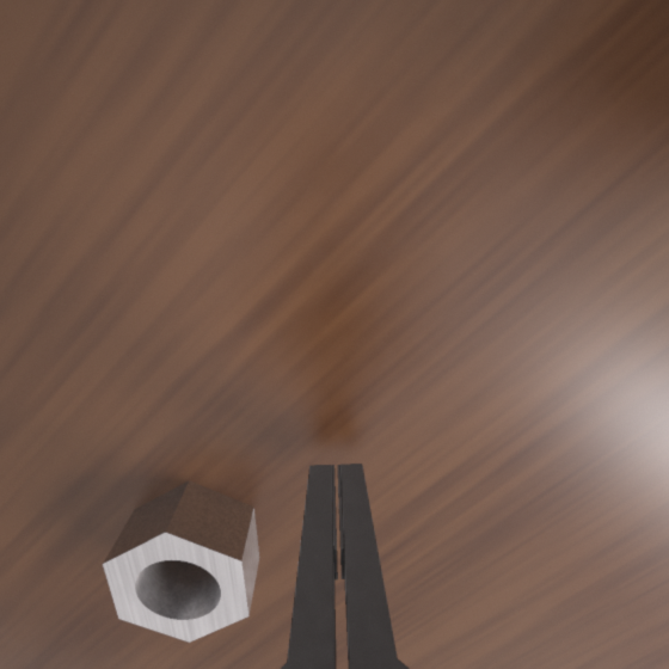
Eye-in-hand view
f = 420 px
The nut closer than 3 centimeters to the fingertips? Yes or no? No
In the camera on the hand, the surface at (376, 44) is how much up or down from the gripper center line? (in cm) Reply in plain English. Move 10.5 centimeters up.
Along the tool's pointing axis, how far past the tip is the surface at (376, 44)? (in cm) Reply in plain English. Roughly 1.3 centimeters.
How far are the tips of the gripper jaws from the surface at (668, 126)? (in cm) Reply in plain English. Distance is 11.8 centimeters.
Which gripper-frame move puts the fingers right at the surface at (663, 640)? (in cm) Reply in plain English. Looks like 12.6 centimeters to the right, 8.8 centimeters down and 0.9 centimeters forward.
